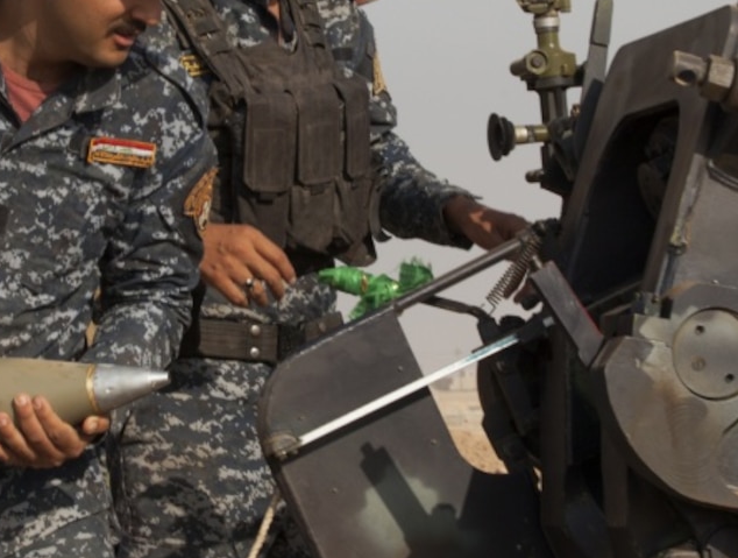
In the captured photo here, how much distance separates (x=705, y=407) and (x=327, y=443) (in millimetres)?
951

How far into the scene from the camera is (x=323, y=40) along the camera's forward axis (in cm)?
638

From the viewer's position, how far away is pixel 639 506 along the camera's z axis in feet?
15.4

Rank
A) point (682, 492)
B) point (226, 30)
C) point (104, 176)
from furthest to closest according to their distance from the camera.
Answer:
point (226, 30) → point (104, 176) → point (682, 492)

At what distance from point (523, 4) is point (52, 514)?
1.57 metres

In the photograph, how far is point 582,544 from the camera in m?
4.98

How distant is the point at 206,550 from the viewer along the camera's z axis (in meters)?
6.06

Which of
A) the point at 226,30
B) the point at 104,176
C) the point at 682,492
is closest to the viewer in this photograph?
the point at 682,492

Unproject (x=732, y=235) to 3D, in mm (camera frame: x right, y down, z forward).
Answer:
(660, -78, 4612)

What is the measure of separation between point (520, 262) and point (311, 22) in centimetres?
129

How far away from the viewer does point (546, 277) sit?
4681mm

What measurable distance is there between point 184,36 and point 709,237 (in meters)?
1.98

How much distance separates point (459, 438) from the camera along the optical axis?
75.7 ft

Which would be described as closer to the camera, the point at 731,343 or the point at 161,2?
the point at 731,343

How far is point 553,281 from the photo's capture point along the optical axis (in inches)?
184

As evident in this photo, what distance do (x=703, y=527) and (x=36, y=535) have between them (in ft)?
4.49

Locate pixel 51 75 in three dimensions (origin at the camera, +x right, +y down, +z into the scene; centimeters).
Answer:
(-66, -42, 530)

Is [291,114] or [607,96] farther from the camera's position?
[291,114]

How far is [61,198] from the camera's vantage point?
521 cm

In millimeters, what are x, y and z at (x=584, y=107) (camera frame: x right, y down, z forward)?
(464, -368, 5464)

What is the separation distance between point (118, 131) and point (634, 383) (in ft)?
4.58

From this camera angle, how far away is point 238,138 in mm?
6130

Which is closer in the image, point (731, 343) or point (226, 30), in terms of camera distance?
point (731, 343)
